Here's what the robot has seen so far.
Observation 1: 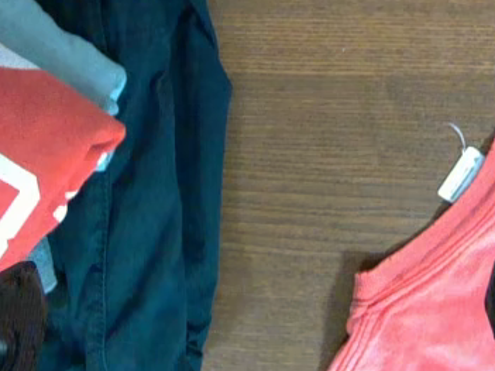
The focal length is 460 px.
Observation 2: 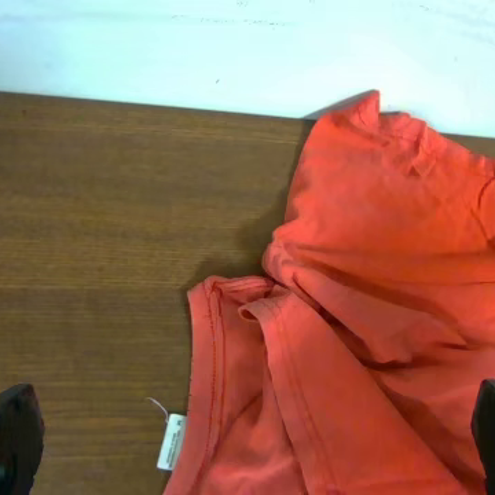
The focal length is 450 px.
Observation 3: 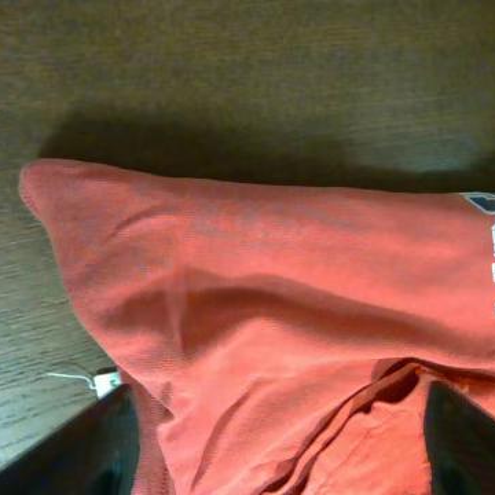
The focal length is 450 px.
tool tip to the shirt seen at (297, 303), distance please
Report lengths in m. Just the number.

0.070

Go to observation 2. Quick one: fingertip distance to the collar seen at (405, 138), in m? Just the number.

0.322

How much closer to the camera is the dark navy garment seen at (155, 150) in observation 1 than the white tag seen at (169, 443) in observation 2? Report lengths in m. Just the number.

0.038

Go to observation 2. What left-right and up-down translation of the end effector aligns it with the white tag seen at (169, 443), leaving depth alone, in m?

left by 0.056; down by 0.155

